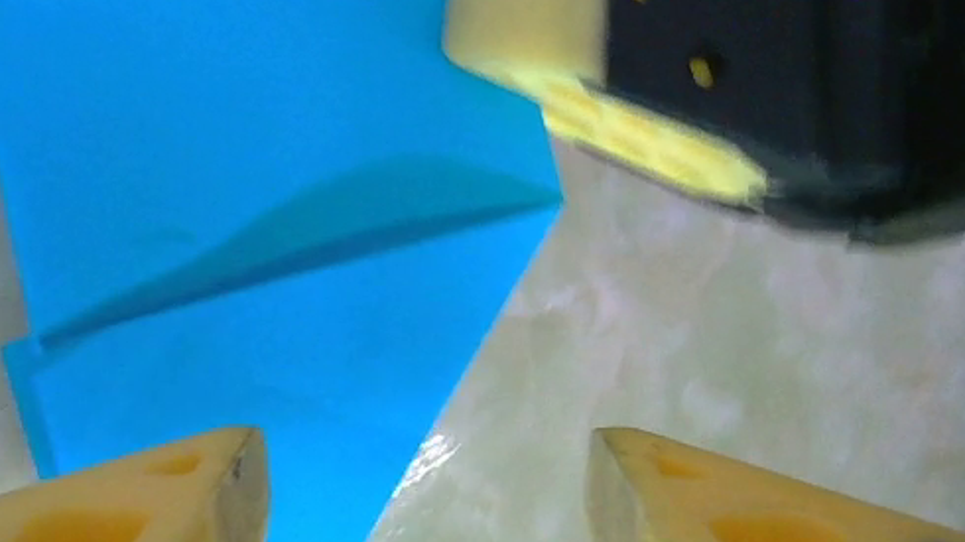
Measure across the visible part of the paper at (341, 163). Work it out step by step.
Real size ≈ 9.8 cm
Edge pixels: (8, 217), (541, 132)
Size in the image = √((541 - 8)² + (217 - 132)²) = 540 px
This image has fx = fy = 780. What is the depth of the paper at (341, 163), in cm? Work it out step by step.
Distance from the camera = focal length · real size / size in the image = 780 · 9.8 / 540 = 14.2 cm
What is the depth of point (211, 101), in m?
0.144
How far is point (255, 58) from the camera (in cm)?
14.7
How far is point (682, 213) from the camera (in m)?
0.226
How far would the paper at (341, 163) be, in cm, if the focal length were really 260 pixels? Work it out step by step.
Distance from the camera = focal length · real size / size in the image = 260 · 9.8 / 540 = 4.7 cm
